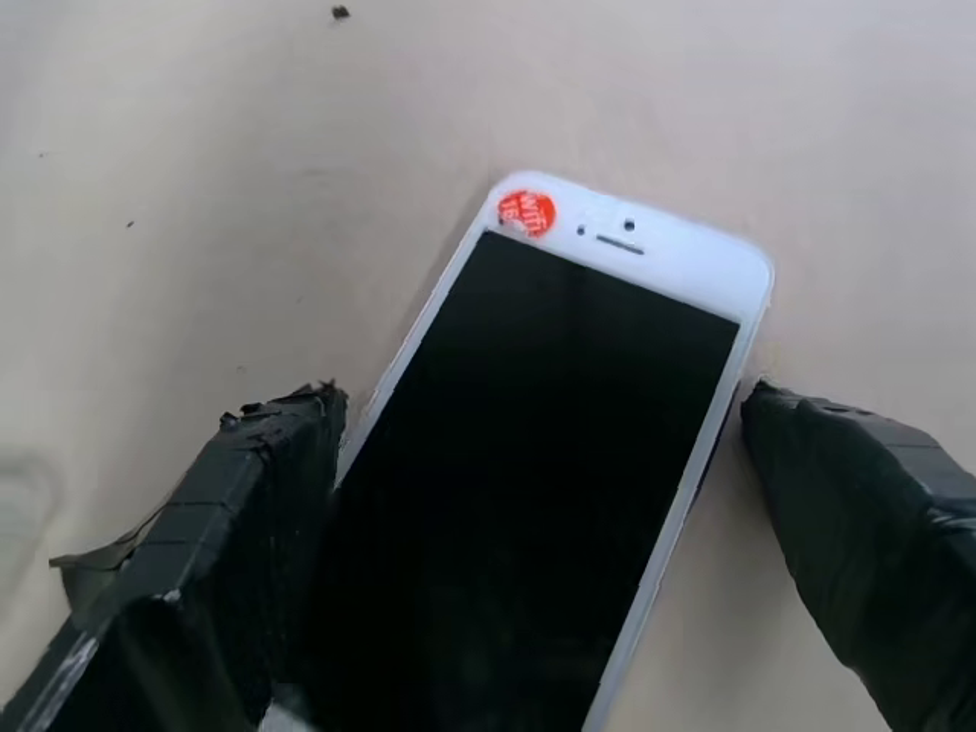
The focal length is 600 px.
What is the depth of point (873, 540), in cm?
6.5
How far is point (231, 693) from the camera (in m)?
0.061
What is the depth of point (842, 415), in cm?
7.6
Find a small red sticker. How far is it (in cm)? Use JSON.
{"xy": [529, 209], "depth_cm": 12.0}
